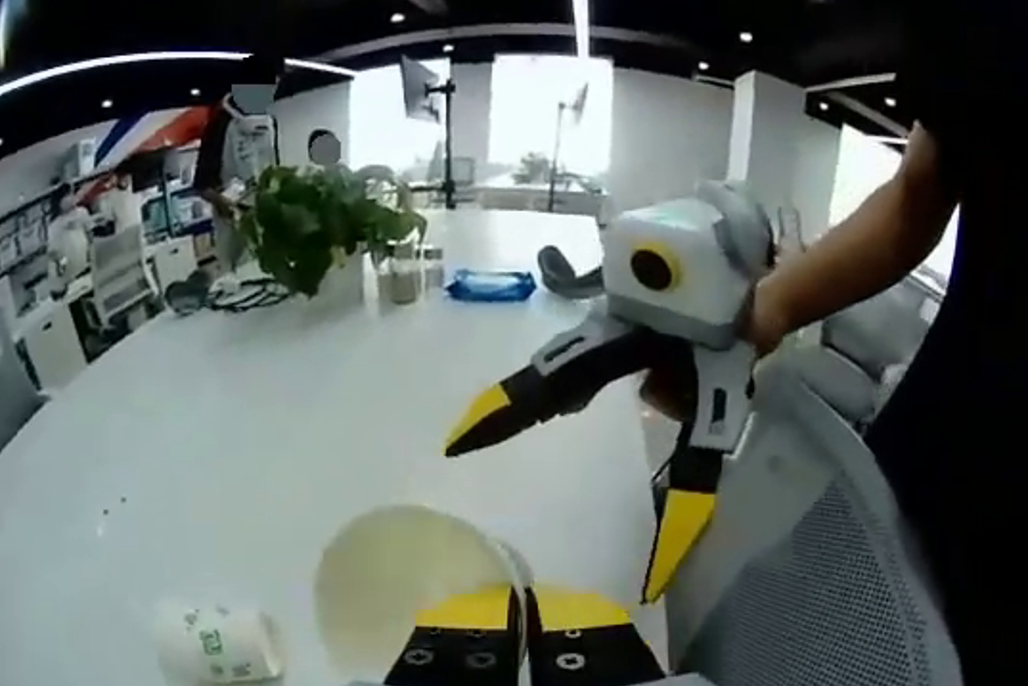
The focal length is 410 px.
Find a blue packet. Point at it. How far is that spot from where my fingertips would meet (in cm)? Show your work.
Where the fingertips would meet: at (509, 550), depth ≈ 12.4 cm
Blue packet: at (492, 286), depth ≈ 80.1 cm
Ahead = object depth - fingertip depth = 80.1 - 12.4 = 67.7 cm
Right of the fingertips ≈ -4.7 cm
Down from the fingertips ≈ -26.8 cm
Distance = √(ahead² + right² + down²) = √(67.7² + (-4.7)² + (-26.8)²) = 73.0 cm
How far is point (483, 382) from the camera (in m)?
0.552
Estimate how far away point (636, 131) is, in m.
4.412
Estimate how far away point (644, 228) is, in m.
0.175
